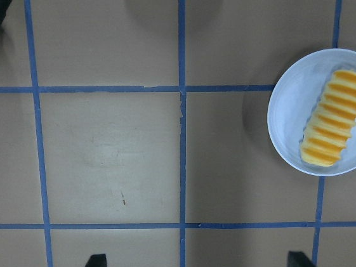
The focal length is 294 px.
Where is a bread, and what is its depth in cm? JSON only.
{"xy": [335, 116], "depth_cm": 44.5}
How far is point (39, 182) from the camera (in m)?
0.509
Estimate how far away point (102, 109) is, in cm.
48.4
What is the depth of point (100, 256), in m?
0.138
